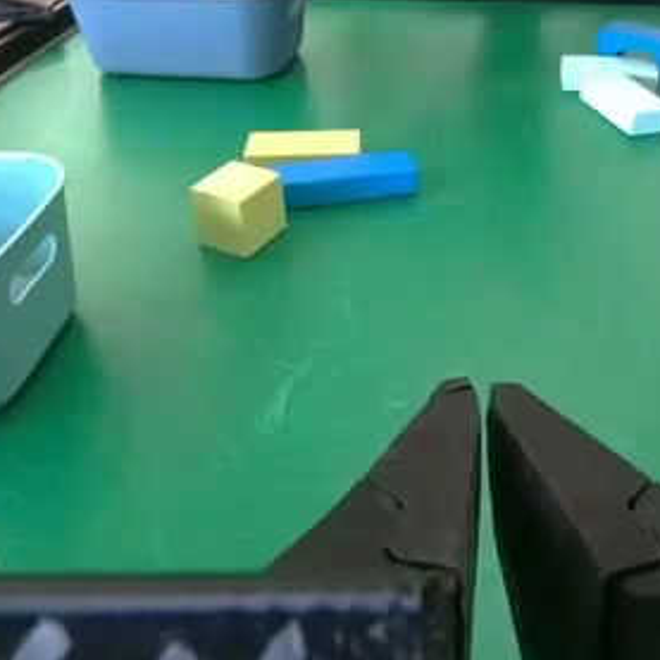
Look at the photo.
<question>Check whether the yellow rectangular block @ (x=234, y=198) measures more than 7 centimetres from side to side. Reply YES or NO.</question>
<answer>NO</answer>
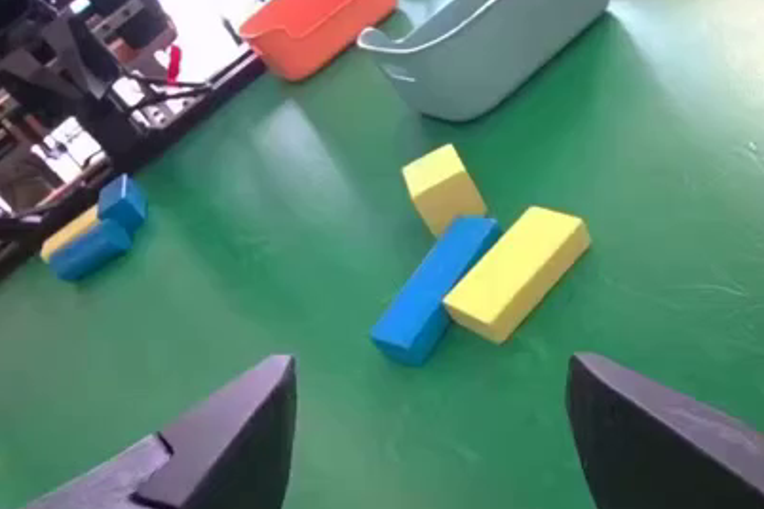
<question>Check whether the yellow block @ (x=498, y=293) measures more than 8 centimetres from side to side. Reply YES or NO.</question>
<answer>NO</answer>
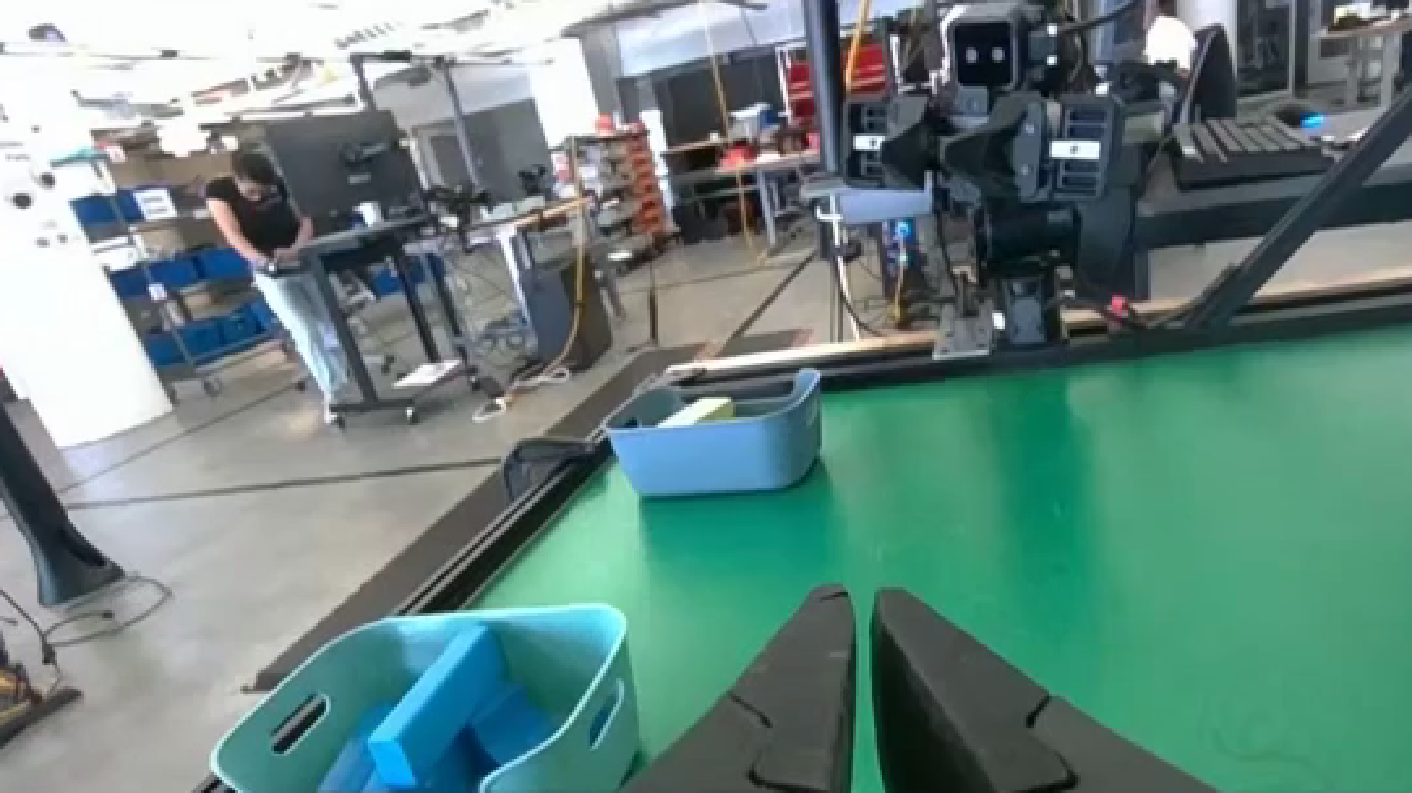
<question>Check whether the blue block @ (x=455, y=687) measures more than 5 centimetres from side to side. Reply YES or NO.</question>
<answer>NO</answer>
